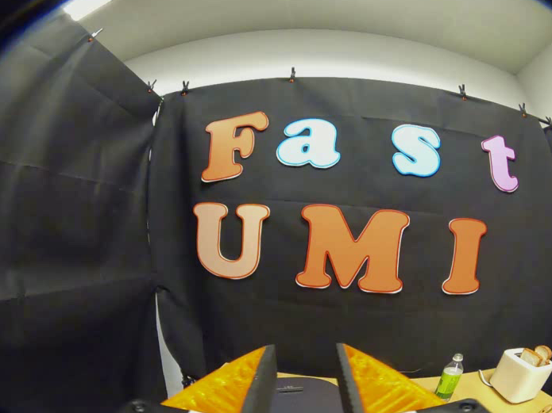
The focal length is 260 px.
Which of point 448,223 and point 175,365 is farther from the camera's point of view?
point 175,365

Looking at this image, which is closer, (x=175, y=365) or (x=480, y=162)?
(x=480, y=162)

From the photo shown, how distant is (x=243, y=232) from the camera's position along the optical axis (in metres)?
0.923

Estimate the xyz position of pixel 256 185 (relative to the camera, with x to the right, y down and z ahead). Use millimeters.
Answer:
(-72, -88, 946)

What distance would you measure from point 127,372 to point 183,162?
107.6 centimetres

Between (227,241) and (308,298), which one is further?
(227,241)

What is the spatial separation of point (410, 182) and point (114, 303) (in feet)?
3.905

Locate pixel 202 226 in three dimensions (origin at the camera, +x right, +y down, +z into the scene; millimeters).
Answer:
(-299, 84, 991)

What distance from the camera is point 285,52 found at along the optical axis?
107.5 centimetres

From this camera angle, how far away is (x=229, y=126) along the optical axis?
103.8cm

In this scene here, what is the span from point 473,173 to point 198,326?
1389mm

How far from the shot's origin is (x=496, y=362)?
53.0 cm

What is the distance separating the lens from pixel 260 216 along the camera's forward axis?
908 millimetres

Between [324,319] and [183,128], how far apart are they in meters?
1.125

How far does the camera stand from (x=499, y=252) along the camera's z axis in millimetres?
653

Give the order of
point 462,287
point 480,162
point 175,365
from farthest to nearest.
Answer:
1. point 175,365
2. point 480,162
3. point 462,287

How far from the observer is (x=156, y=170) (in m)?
1.092

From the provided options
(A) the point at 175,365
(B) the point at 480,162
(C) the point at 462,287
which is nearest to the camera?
(C) the point at 462,287

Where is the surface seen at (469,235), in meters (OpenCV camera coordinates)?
(0.681, 0.092, 0.706)

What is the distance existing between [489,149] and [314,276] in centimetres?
92.3

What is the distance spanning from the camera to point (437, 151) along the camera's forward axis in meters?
0.803

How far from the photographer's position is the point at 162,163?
1.100 meters

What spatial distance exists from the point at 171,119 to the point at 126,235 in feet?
2.207
